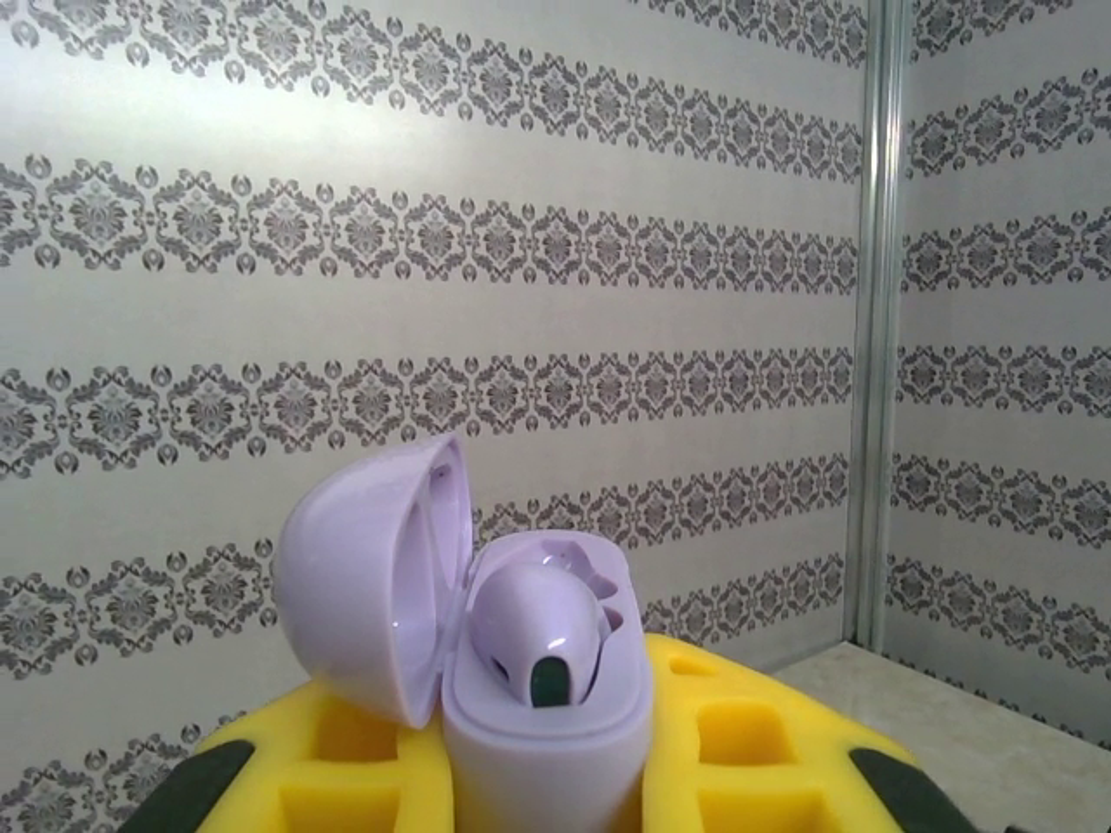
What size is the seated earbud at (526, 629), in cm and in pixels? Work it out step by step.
Real size ≈ 1.4 cm
Edges: (470, 611), (599, 654)
Apparent size = √((599 - 470)² + (654 - 611)²) = 136 px
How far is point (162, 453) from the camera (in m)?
0.481
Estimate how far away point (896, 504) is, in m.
0.864
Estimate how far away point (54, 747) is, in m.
0.462
